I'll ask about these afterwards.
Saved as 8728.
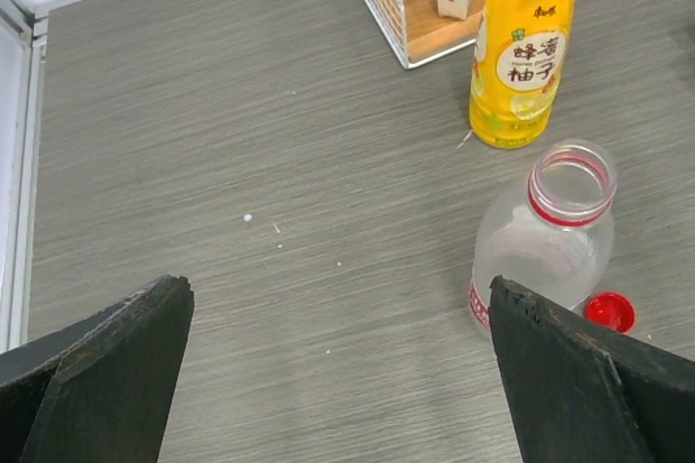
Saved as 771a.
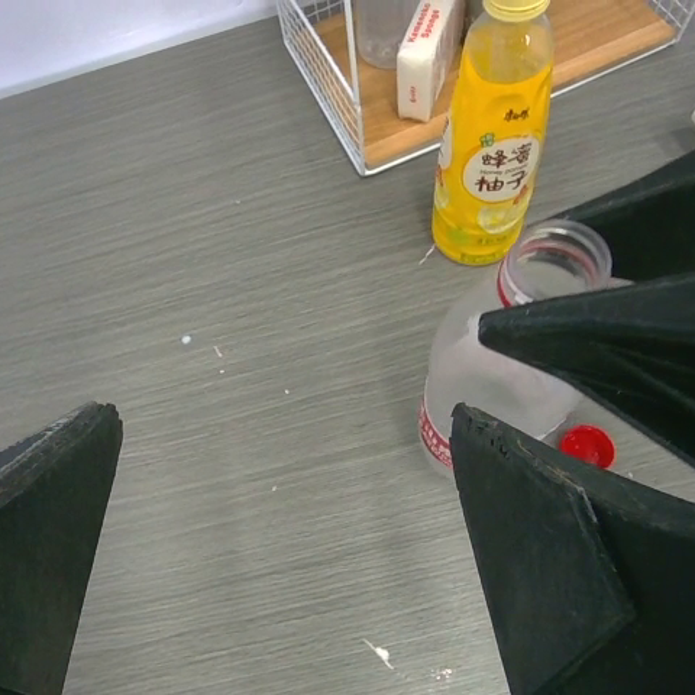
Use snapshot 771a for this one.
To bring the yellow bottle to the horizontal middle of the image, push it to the left.
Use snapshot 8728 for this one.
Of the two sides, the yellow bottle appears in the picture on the right.
